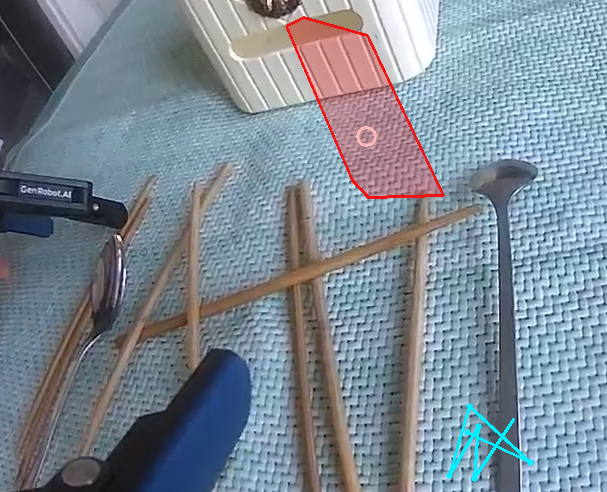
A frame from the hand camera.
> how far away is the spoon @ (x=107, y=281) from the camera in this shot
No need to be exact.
roughly 0.36 meters
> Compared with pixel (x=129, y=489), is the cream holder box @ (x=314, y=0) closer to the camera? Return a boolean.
false
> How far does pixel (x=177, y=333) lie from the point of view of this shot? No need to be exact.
roughly 0.33 meters
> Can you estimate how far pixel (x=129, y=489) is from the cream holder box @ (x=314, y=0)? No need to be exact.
roughly 0.32 meters
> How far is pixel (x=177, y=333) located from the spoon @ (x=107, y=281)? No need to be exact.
roughly 0.07 meters
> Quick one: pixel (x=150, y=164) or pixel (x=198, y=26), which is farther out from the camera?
pixel (x=150, y=164)
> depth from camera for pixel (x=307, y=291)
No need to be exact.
roughly 0.31 meters
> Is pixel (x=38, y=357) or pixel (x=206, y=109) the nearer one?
pixel (x=38, y=357)
